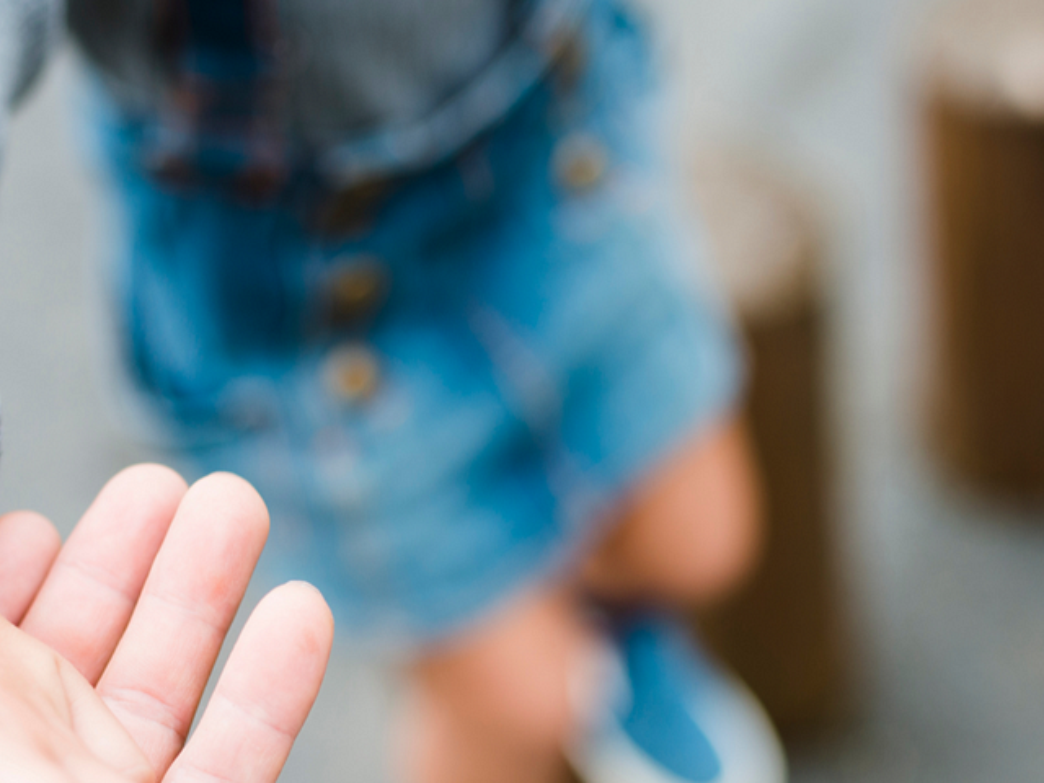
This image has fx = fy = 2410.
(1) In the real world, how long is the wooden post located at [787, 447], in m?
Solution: 0.30
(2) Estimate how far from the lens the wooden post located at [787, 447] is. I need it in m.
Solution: 1.24
